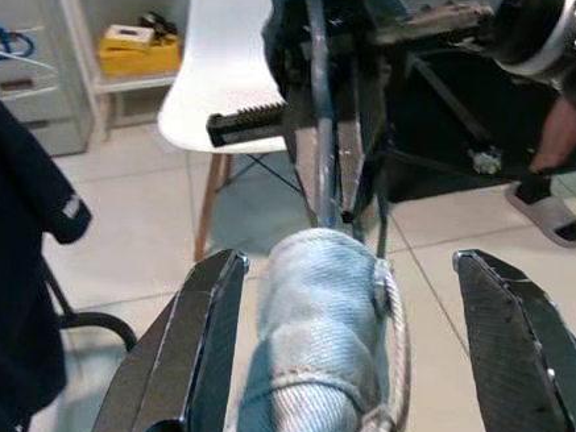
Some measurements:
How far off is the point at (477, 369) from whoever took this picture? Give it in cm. Roughly 9.7 cm from the viewpoint.
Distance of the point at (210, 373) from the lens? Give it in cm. About 7.9 cm from the camera.
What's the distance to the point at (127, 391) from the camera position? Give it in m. Approximately 0.071 m.
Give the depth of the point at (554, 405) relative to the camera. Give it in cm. Somewhere near 6.9 cm.
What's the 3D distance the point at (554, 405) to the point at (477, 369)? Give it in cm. Close to 2.9 cm.
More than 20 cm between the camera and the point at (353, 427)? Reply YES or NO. NO
